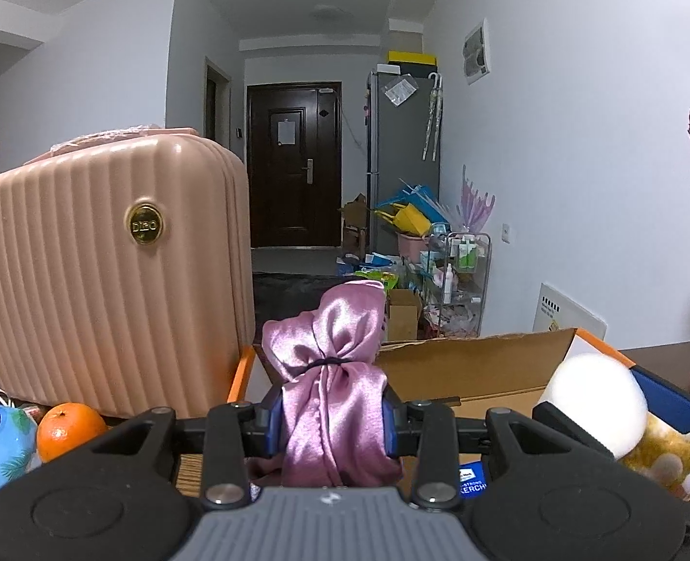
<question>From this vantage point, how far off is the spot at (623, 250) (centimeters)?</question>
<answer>Roughly 81 centimeters</answer>
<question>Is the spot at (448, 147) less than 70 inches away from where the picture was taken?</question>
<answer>Nope</answer>
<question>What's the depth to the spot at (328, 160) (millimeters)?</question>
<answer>Roughly 4266 millimeters</answer>
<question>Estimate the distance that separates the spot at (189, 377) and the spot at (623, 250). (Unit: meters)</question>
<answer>Roughly 1.09 meters</answer>
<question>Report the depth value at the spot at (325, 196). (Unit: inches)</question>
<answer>Roughly 173 inches</answer>
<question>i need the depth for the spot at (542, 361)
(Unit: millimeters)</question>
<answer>Roughly 318 millimeters</answer>
